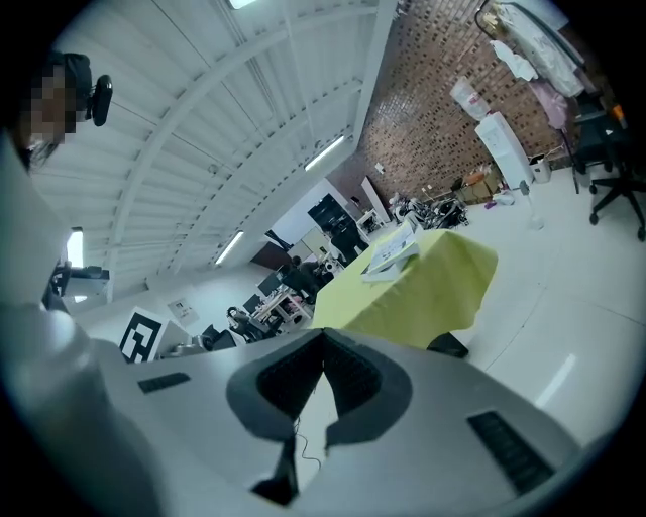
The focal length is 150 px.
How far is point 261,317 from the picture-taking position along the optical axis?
316.6 centimetres

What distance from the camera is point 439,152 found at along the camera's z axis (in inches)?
75.64

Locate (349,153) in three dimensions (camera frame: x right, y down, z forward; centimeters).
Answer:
(83.0, -319.5, 415.2)

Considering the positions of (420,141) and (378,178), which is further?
(378,178)

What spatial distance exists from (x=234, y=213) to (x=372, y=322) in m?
3.88

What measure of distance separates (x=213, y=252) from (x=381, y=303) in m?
4.80

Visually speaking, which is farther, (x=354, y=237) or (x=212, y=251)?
(x=212, y=251)

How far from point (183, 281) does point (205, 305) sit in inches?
32.03

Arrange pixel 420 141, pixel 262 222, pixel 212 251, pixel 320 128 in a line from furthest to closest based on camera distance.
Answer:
pixel 262 222 → pixel 212 251 → pixel 320 128 → pixel 420 141

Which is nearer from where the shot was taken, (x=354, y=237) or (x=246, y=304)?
(x=354, y=237)

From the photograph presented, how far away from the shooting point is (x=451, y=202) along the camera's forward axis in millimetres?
1914

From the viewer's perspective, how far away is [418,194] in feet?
10.65

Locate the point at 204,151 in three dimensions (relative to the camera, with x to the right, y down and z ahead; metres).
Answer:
(-1.583, -1.419, 1.501)

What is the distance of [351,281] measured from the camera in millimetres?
740

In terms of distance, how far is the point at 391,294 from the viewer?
1.448 ft

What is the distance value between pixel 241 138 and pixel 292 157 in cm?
154.7

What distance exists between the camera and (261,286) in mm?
3701

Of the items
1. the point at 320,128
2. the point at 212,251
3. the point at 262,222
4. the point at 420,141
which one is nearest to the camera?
the point at 420,141

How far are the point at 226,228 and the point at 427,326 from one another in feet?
14.15

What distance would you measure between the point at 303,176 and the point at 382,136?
236.6 cm

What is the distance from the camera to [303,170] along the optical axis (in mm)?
3824

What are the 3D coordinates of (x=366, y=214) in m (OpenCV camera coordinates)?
(1.460, -1.434, 4.863)

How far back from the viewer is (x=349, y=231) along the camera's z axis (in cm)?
232.9
